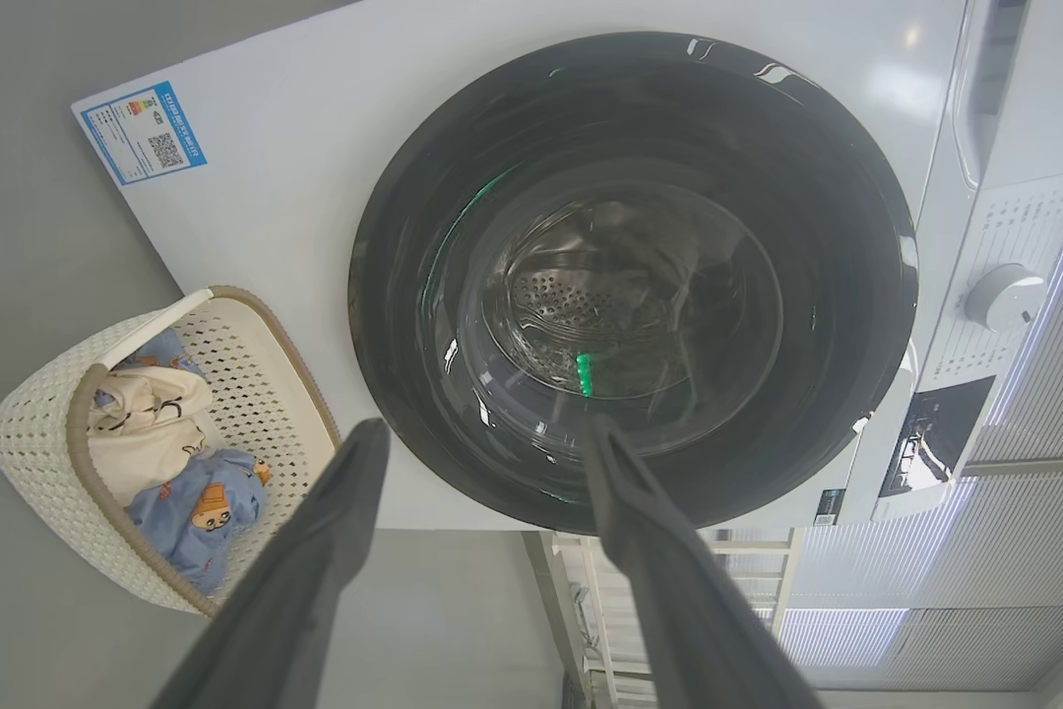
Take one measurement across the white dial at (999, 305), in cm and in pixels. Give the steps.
Actual span: about 5.6 cm
Edge pixels: (986, 328), (1024, 266)
Apparent span = sqrt((1024 - 986)^2 + (328 - 266)^2) = 73 px
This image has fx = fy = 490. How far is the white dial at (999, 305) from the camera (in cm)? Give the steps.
Distance = focal length * actual span / apparent span = 490 * 5.6 / 73 = 37.6 cm
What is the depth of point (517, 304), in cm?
52.2
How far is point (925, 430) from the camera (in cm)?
47.3
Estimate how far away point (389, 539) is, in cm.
91.0
